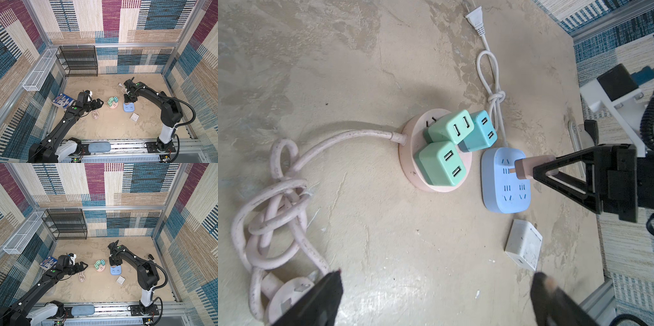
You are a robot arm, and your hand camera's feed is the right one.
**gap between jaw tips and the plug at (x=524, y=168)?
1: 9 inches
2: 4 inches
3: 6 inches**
1

